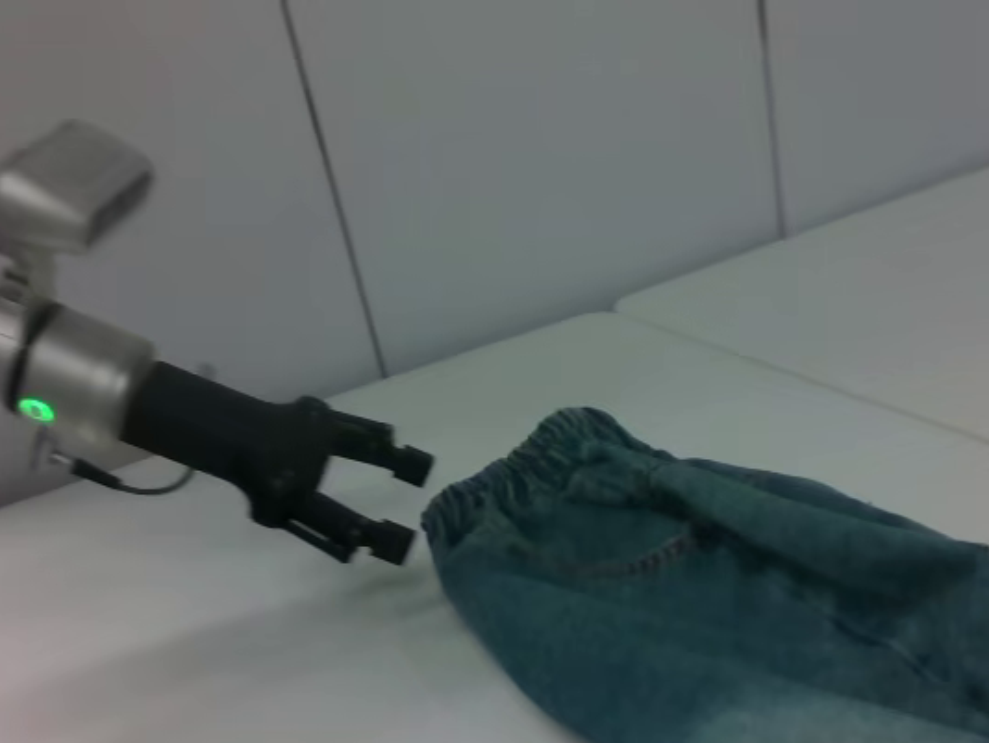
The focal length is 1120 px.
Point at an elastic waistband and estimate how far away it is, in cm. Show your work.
Position in the image: (536, 471)
Edges: (424, 511), (623, 430)
Apparent span = sqrt((623 - 424)**2 + (511 - 430)**2) = 215 px
True span ~ 12.0 cm
Depth = focal length * true span / apparent span = 1120 * 12.0 / 215 = 62.5 cm
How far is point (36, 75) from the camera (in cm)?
70.6
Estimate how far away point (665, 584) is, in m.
0.493
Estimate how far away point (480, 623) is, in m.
0.497
